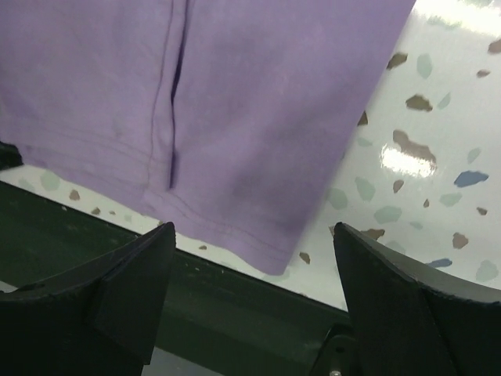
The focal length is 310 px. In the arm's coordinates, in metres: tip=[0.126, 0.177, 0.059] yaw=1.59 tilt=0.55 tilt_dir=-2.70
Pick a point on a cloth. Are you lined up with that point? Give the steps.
Cloth: at (207, 113)
Spot straight below the gripper: (275, 191)
Offset right in the picture ≈ -0.042 m
Offset up in the picture ≈ 0.047 m
Picture right, in the arm's axes = (cos(yaw), sin(yaw)) = (cos(1.59), sin(1.59)) = (-0.019, 1.000)
Picture up, in the arm's axes = (-sin(yaw), cos(yaw)) = (-1.000, -0.019)
Move = offset right × picture right + offset up × picture up = -0.042 × (-0.019, 1.000) + 0.047 × (-1.000, -0.019) = (-0.046, -0.043) m
Goal = tip + move = (0.126, 0.177) + (-0.046, -0.043) = (0.080, 0.134) m
Distance to move = √((-0.046)² + (-0.043)²) = 0.063 m
Lined up (within 0.02 m)? 0.063 ≥ 0.02, so no
